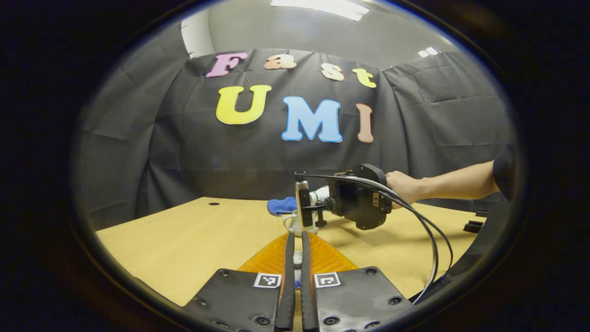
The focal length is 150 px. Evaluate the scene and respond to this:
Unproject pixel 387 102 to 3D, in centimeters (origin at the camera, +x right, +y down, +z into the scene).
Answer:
(80.1, -64.8, 95.6)

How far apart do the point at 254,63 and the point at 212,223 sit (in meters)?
1.257

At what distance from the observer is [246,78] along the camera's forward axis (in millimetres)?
828

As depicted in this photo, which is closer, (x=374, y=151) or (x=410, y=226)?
(x=410, y=226)

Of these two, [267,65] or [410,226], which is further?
[267,65]

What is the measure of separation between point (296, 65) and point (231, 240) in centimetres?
130.0

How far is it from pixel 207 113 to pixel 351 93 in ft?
3.462

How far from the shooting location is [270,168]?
0.829 m

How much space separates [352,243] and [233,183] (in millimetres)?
725

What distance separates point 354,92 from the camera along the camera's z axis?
936 millimetres

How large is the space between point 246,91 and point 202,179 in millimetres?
711

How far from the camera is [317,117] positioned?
2.847ft

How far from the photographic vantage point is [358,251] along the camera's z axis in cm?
27.3

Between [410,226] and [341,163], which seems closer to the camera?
[410,226]

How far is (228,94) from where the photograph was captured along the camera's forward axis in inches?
31.10

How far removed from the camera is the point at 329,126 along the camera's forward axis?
34.44 inches

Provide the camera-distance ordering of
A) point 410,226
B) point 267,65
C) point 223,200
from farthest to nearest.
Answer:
point 267,65
point 223,200
point 410,226

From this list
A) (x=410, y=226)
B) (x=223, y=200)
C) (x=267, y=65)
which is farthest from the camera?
(x=267, y=65)

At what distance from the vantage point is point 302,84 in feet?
2.895

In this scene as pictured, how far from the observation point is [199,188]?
775 mm

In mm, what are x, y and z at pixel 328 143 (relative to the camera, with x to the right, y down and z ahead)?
(205, -169, 871)

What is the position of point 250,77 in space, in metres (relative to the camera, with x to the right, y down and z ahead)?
(-0.322, -0.744, 0.834)

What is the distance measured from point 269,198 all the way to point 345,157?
0.556 meters
